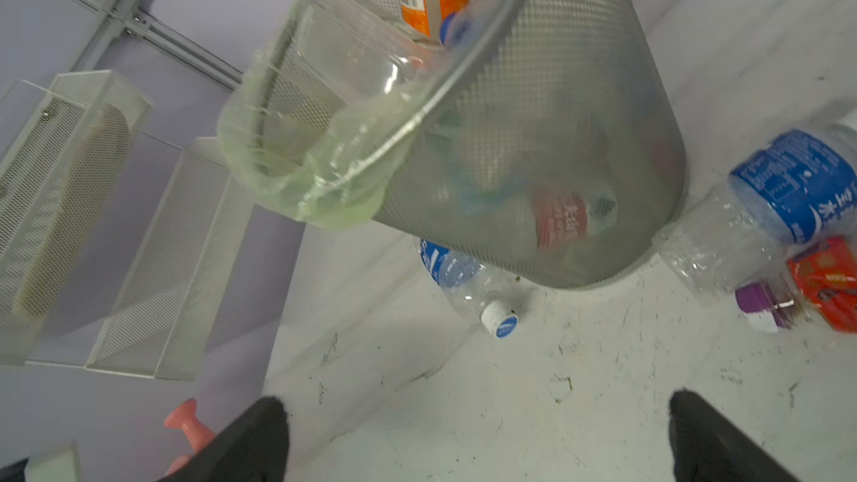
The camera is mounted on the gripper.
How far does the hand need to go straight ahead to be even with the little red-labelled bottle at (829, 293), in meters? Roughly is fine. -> 0.12
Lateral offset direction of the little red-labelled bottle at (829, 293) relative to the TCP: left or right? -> right
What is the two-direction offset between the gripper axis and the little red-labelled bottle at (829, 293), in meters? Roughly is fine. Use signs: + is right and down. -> [0.21, 0.07]
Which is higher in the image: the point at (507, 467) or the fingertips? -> the fingertips
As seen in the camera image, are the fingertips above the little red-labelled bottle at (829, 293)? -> no
